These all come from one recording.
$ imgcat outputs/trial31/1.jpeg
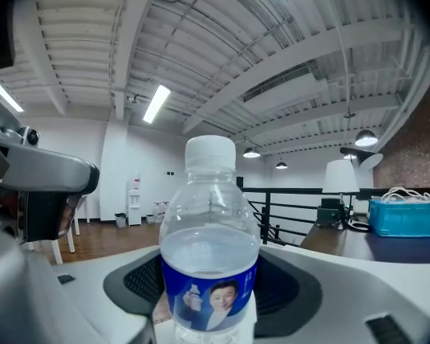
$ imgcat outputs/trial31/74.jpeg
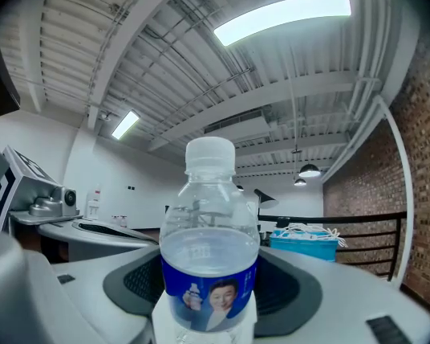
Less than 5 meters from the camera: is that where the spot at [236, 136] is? yes
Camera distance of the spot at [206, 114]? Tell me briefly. Depth: 2.22 meters.
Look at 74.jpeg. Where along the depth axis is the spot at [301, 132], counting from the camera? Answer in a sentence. Its depth is about 2.54 meters.
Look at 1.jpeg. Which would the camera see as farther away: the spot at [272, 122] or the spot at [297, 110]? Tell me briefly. The spot at [272, 122], I'd say.
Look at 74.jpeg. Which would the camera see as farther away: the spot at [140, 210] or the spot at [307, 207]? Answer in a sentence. The farther one is the spot at [307, 207].
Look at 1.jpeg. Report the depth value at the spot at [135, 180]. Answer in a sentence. The camera is 2.50 meters from the spot at [135, 180].
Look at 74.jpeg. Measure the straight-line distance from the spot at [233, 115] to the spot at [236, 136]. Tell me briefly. About 0.46 meters, straight-line.
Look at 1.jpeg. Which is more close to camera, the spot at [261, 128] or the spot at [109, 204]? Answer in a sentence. Pretty sure it's the spot at [109, 204].
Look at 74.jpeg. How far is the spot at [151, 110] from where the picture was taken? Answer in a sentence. I'd estimate 2.24 meters.
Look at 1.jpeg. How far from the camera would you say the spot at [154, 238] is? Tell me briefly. 1.93 meters.
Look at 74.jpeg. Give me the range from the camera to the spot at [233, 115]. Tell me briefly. Maybe 2.32 meters.
